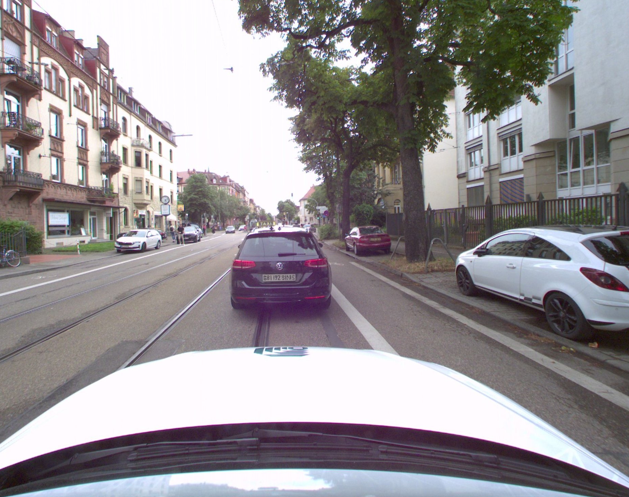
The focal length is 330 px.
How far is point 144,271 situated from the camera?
11.0 metres

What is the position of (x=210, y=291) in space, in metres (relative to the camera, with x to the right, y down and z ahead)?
(-2.45, 0.96, 7.48)

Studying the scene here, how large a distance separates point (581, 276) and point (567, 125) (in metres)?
17.9

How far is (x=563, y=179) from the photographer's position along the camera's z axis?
20.0 metres

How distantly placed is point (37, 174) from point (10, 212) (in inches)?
146

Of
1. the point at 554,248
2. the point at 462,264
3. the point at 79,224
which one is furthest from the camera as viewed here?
the point at 79,224

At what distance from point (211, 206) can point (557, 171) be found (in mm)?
64354

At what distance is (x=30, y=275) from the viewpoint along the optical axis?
36.5 feet

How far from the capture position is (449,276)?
9541mm

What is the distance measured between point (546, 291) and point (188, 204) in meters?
71.9

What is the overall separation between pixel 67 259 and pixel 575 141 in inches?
1062

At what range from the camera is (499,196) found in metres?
23.1

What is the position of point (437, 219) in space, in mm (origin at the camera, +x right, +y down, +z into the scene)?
(6594, -1623, 19049)

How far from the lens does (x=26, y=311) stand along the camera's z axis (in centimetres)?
581

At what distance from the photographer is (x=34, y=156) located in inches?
822

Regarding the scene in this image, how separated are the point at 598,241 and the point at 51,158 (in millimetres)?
33610

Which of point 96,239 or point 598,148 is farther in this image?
point 96,239

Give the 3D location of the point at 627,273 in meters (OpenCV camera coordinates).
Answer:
(3.76, 0.27, 4.56)

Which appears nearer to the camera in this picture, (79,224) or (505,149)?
(505,149)

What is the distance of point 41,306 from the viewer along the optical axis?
6219 mm

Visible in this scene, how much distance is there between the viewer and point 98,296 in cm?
703

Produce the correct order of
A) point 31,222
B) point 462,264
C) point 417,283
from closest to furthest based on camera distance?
point 462,264 < point 417,283 < point 31,222

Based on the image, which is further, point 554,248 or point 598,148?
point 598,148
